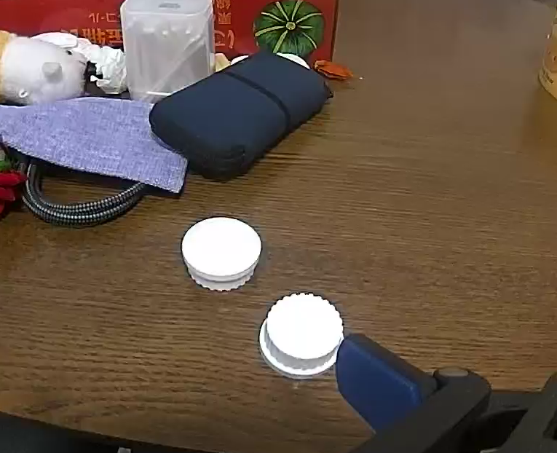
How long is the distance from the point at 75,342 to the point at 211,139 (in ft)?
0.47

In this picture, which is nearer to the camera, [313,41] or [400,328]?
[400,328]

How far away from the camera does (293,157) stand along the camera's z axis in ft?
1.21

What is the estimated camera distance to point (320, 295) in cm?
29.0

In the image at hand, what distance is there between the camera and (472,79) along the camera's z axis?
476 mm

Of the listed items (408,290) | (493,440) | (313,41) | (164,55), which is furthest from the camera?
(313,41)

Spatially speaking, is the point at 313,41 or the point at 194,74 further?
the point at 313,41

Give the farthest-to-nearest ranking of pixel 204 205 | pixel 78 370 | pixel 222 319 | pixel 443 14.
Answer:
pixel 443 14 > pixel 204 205 > pixel 222 319 > pixel 78 370

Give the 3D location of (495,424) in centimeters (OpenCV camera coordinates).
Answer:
(4.0, 3.4, 8.6)

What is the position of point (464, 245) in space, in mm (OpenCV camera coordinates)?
(117, 12, 324)

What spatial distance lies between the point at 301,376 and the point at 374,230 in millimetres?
112

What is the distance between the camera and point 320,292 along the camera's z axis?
11.46 inches

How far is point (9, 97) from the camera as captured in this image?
378 millimetres

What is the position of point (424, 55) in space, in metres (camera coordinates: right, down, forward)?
(0.147, -0.162, 0.498)

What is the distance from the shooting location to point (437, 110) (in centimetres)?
42.9

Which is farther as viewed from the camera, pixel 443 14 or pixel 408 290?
pixel 443 14

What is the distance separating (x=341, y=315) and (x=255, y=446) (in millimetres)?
85

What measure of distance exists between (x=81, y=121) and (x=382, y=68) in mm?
273

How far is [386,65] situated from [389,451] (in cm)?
44.9

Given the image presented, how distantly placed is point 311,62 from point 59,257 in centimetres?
27.4

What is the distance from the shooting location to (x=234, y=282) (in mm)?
284

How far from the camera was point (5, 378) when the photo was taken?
23.5cm

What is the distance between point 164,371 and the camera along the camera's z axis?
24.9 cm
